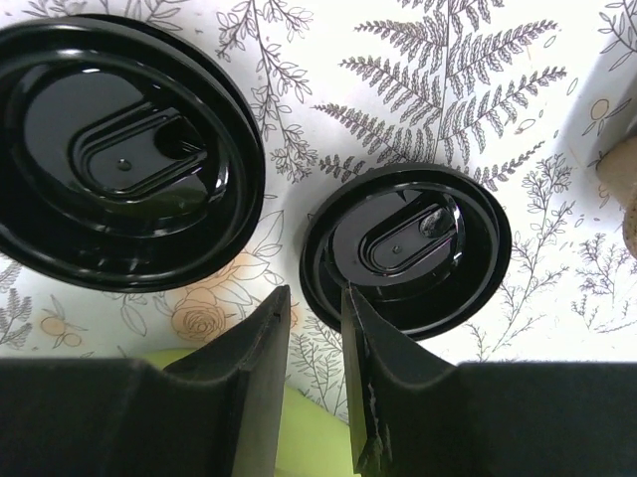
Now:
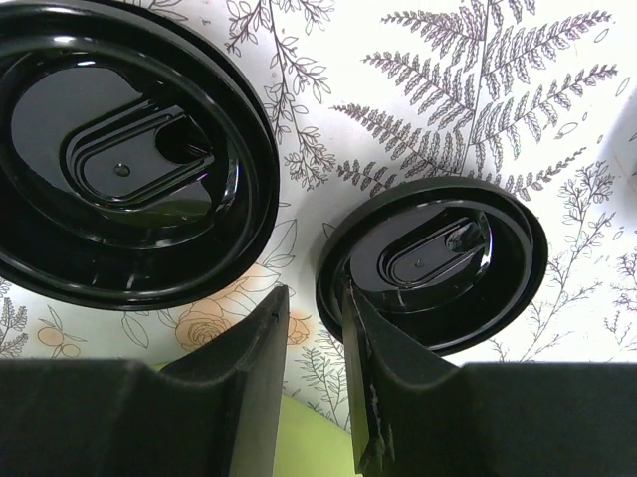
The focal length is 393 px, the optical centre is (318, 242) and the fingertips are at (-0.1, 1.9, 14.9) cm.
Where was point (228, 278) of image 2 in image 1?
[219, 263]
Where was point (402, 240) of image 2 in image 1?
[380, 227]
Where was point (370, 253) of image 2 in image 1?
[351, 240]
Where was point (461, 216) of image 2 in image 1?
[433, 202]
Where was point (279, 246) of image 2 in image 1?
[267, 236]
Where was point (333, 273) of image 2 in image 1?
[314, 256]
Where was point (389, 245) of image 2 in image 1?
[368, 232]
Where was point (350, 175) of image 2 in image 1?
[331, 168]
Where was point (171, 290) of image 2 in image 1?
[168, 274]
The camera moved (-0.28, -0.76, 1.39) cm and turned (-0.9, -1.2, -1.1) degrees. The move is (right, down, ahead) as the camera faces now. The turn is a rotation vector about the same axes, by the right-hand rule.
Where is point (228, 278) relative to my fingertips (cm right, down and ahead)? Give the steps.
Same point in image 1: (219, 263)
Lens distortion: small
Without the rotation = (219, 263) rotated by (0.9, 1.2, 1.1) degrees = (227, 255)
Parallax in y = 255 − 278 = -23 px
Pixels from centre = 255 − 242 = 13 px
Depth = (focal length × move down − pixels from centre × move ahead) / parallax = (393 × (-0.76) − 13 × 1.39) / (-23) = (-298.68 − 18.07) / (-23) = -316.75 / (-23) = 13.8 cm
Right of the camera = (x − centre x) × depth / focal length = (228 − 318) × 13.8 / 393 = -3.2 cm
Down from the camera = (y − centre y) × depth / focal length = (278 − 242) × 13.8 / 393 = 1.3 cm
Offset = (right, down, depth) − fingertips = (-3.2, 1.3, 13.8) − (-0.1, 1.9, 14.9) = (-3.1, -0.6, -1.1) cm
Between the fingers? maybe
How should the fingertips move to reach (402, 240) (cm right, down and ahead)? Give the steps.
Same point in image 1: (380, 227)
Lens distortion: small
Without the rotation = (380, 227) rotated by (0.9, 1.2, 1.1) degrees = (389, 222)
Parallax in y = 222 − 240 = -18 px
Pixels from centre = 222 − 242 = -20 px
Depth = (focal length × move down − pixels from centre × move ahead) / parallax = (393 × (-0.76) − (-20) × 1.39) / (-18) = (-298.68 − (-27.8)) / (-18) = -270.88 / (-18) = 15.0 cm
Right of the camera = (x − centre x) × depth / focal length = (402 − 318) × 15.0 / 393 = 3.2 cm
Down from the camera = (y − centre y) × depth / focal length = (240 − 242) × 15.0 / 393 = -0.1 cm
Offset = (right, down, depth) − fingertips = (3.2, -0.1, 15.0) − (-0.1, 1.9, 14.9) = (3.3, -2.0, 0.1) cm
Between the fingers? no
